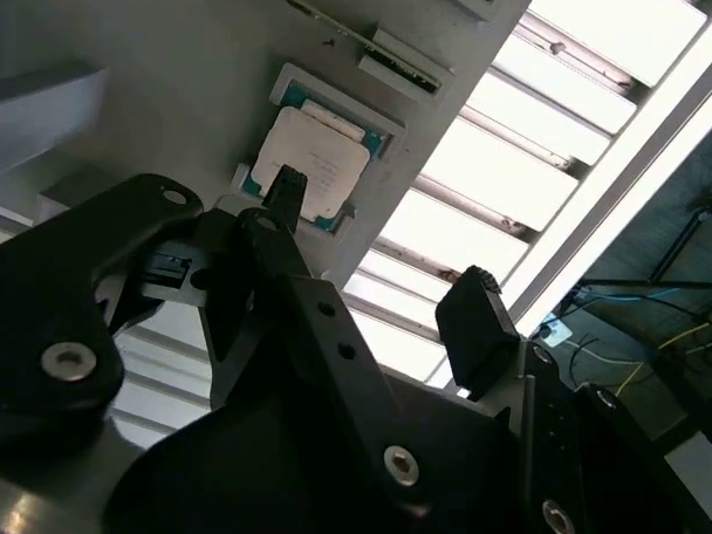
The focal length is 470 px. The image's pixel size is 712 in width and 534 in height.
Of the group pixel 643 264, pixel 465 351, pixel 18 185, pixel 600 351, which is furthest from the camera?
pixel 600 351

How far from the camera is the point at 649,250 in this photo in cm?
116.5

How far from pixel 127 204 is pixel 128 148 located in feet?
0.460

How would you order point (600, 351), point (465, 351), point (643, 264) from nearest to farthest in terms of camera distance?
point (465, 351)
point (643, 264)
point (600, 351)

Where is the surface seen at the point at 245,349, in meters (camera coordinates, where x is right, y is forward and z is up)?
(-0.024, 0.100, -0.018)

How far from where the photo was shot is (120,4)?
184 mm

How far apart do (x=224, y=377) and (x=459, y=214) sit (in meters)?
0.164

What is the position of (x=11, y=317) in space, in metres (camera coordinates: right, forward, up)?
(-0.046, 0.061, -0.007)

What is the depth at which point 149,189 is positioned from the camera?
103 millimetres

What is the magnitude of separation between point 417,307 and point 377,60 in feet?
0.462

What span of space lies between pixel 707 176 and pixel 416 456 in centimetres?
130.6

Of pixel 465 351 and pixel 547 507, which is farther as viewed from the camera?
pixel 465 351

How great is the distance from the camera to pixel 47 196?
0.186 m

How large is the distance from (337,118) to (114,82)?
100 millimetres

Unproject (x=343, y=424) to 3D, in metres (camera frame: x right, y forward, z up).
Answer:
(-0.002, 0.067, -0.023)

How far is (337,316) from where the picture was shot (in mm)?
89

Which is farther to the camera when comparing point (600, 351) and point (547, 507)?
point (600, 351)

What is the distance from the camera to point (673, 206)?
110.7 cm

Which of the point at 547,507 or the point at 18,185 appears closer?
the point at 547,507

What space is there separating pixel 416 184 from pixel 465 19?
0.075 m

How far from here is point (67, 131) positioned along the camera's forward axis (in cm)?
18.9

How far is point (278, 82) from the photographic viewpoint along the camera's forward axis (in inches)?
7.35

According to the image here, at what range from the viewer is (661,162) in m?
0.219
